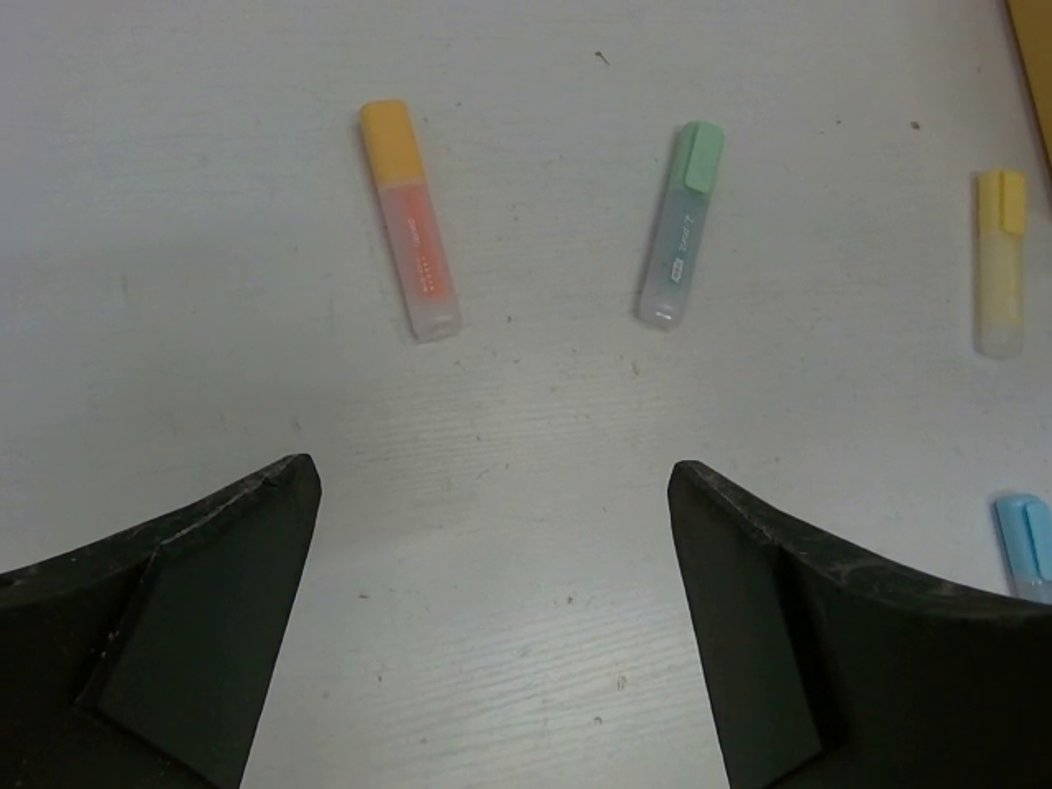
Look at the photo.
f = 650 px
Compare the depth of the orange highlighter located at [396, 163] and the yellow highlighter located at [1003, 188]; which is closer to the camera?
The orange highlighter.
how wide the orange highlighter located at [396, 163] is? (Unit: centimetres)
Approx. 2.3 cm.
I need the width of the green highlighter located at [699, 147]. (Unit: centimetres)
Approx. 2.2 cm.
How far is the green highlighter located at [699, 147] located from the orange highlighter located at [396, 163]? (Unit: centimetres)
Approx. 15.9 cm.
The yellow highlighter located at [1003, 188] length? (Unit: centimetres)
Approx. 11.4 cm.
